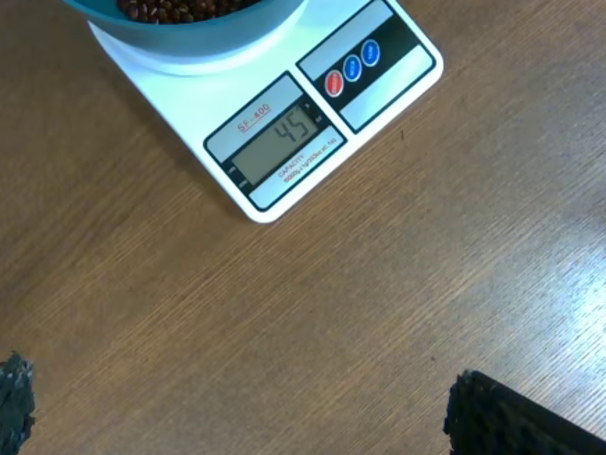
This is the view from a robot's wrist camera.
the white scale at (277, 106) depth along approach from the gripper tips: 20.3 cm
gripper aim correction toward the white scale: 1.8 cm right, 2.1 cm up
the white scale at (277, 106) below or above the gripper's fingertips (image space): above
